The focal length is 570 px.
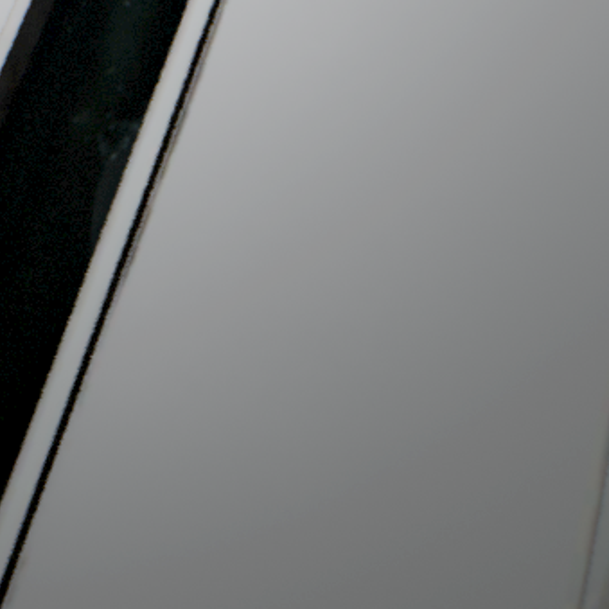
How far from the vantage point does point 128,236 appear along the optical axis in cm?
62

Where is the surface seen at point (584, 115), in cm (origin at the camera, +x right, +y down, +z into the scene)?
(25, -17, 54)

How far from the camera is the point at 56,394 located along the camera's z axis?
0.58m

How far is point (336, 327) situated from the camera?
0.54 meters

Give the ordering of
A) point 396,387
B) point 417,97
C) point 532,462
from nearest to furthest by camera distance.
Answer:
point 532,462 < point 396,387 < point 417,97

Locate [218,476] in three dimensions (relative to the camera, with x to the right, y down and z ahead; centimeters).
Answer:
(-8, 16, 52)

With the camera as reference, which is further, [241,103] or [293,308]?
[241,103]

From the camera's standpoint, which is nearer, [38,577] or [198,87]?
[38,577]

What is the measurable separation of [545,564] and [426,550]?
9cm

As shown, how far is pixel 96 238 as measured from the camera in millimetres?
683

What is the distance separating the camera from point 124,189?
645 millimetres

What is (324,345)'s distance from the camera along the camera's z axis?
0.53 metres

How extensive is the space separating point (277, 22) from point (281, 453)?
0.49 m

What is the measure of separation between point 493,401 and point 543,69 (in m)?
0.32

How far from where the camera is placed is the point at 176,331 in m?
0.58

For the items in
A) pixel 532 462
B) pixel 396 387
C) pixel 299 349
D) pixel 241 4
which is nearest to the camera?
pixel 532 462

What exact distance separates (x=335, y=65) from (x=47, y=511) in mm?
550

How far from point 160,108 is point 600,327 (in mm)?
511

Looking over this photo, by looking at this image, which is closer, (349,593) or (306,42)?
(349,593)

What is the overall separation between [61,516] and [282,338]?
0.28 metres

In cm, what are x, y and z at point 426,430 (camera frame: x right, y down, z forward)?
(10, 11, 48)

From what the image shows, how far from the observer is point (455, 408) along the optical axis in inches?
19.0

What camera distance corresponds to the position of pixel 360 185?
1.91ft
